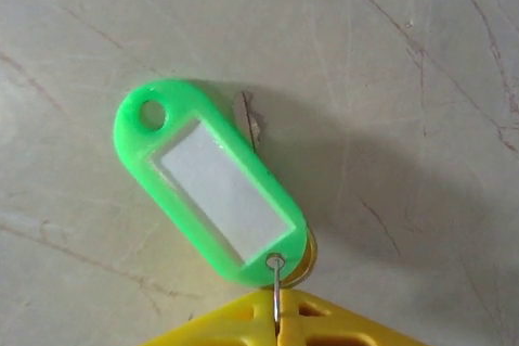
From this photo, how wide is the green-tagged key?
Somewhere near 2.2 centimetres.
I need the length of the green-tagged key.
My estimate is 5.1 centimetres.
How far away does the green-tagged key sit from the point where this was shot?
That's 8.6 centimetres.
